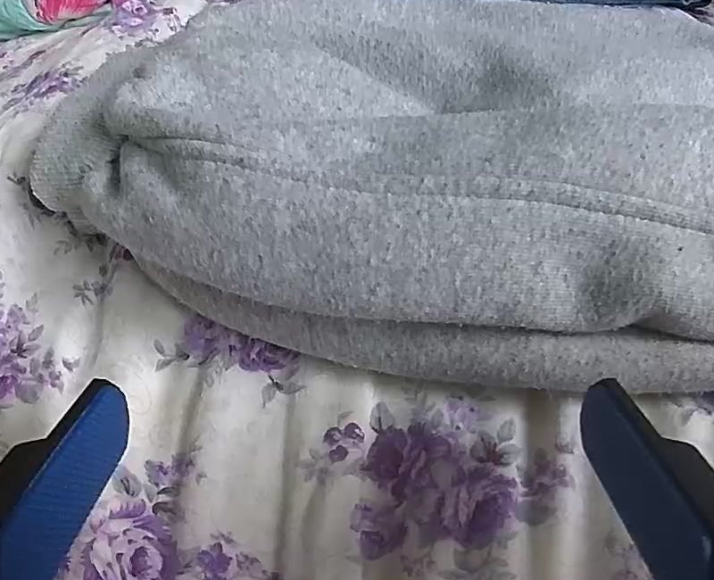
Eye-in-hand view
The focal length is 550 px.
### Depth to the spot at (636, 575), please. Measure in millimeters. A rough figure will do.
86

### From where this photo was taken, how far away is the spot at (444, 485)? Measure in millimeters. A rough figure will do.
109

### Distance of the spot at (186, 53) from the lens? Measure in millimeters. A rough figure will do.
154

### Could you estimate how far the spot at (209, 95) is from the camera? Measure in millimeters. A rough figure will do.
141

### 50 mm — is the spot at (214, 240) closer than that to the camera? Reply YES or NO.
NO

